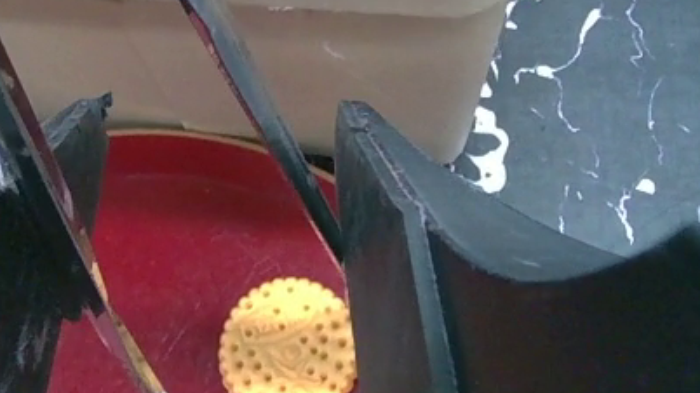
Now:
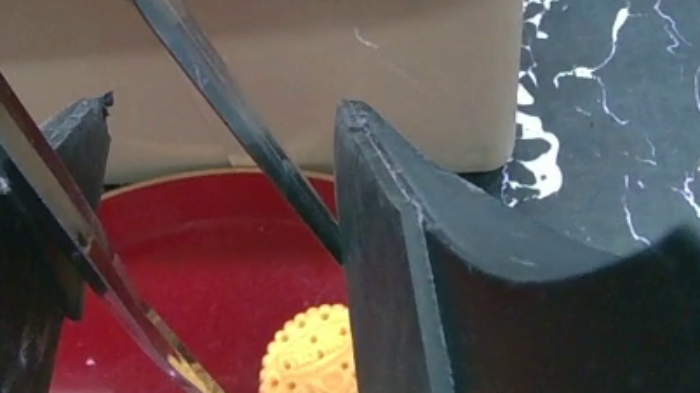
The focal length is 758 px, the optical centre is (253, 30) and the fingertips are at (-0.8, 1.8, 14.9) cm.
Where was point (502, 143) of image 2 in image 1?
[456, 142]
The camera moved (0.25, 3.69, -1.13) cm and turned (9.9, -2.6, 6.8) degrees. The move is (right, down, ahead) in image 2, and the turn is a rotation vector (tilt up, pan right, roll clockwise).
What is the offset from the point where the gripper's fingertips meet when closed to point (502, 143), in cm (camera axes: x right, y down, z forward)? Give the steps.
Match in image 1: (456, 142)
Lens distortion: small
With the camera's turn undone = (456, 142) rotated by (-9.9, 2.6, -6.8) degrees = (523, 254)
Disparity in y = 254 - 143 = 111 px
Pixels from centre = 254 - 30 = 224 px
Depth = (focal length · move down - pixels from centre · move ahead) / disparity = (758 · 3.69 - 224 · (-1.13)) / 111 = (2797.02 - (-253.12)) / 111 = 3050.14 / 111 = 27.5 cm
Right of the camera = (x - centre x) · depth / focal length = (502 - 253) · 27.5 / 758 = 9.0 cm
Down from the camera = (y - centre y) · depth / focal length = (143 - 30) · 27.5 / 758 = 4.1 cm
Offset = (right, down, depth) - fingertips = (9.0, 4.1, 27.5) - (-0.8, 1.8, 14.9) = (9.8, 2.3, 12.6) cm
Would the fingertips close on that exact spot? no
